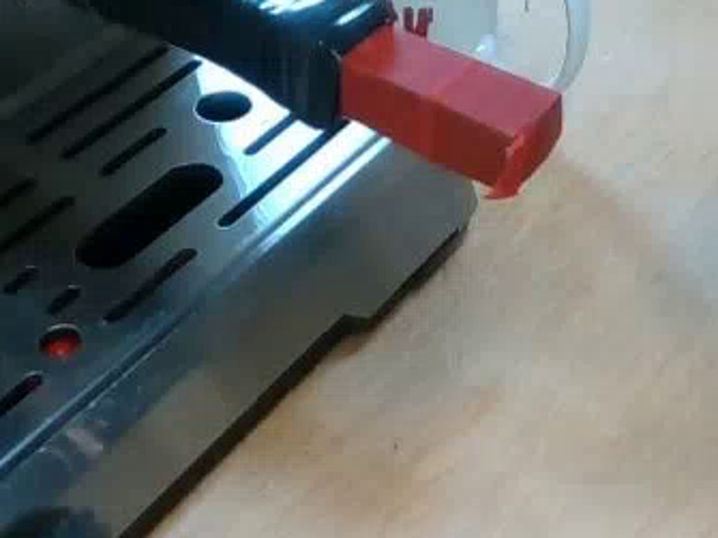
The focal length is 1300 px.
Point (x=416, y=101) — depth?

Point (x=416, y=101) appears at a camera distance of 27.2 centimeters.

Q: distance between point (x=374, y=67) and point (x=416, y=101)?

The distance of point (x=374, y=67) from point (x=416, y=101) is about 1.4 centimeters.

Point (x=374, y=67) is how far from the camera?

The camera's distance to point (x=374, y=67) comes out to 27.8 centimeters.

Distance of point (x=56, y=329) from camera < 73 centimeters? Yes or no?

Yes

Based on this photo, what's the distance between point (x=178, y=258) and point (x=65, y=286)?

A straight line from point (x=178, y=258) to point (x=65, y=286) would be 3.3 centimeters long.

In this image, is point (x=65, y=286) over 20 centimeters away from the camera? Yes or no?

Yes

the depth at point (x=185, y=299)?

The depth of point (x=185, y=299) is 37.6 centimeters.

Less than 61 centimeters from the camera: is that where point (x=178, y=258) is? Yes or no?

Yes

